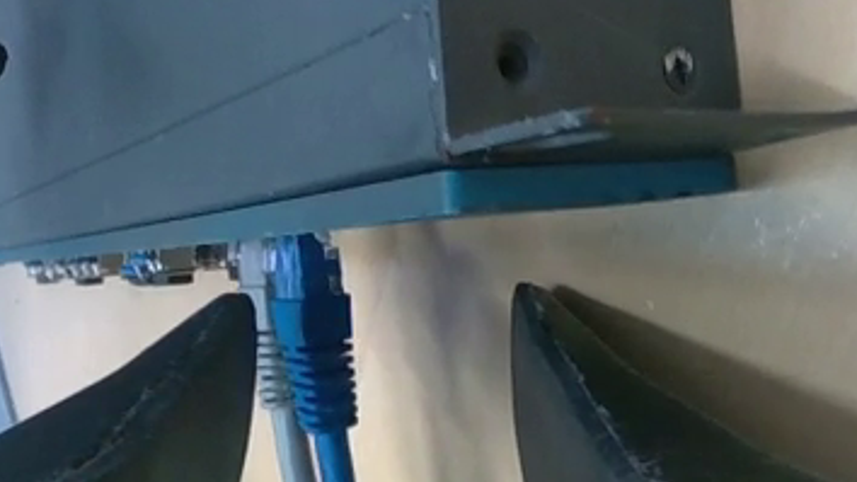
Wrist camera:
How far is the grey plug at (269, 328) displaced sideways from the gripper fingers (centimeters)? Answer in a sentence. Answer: The lateral move that lines the hand up with the grey plug at (269, 328) is 2.0cm left.
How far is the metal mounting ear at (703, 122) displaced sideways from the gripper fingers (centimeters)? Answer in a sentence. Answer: The lateral move that lines the hand up with the metal mounting ear at (703, 122) is 3.1cm right.
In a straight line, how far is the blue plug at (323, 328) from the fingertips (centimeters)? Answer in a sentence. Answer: From the end effector fingertips to the blue plug at (323, 328) it is 1.2cm.
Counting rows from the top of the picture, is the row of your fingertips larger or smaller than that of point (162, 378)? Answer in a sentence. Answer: The row number is smaller for the fingertips.
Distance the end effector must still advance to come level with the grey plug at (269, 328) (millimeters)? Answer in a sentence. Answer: For the fingertips to be even with the grey plug at (269, 328), the arm must advance 5mm.
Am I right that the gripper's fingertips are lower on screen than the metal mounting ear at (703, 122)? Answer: Yes.
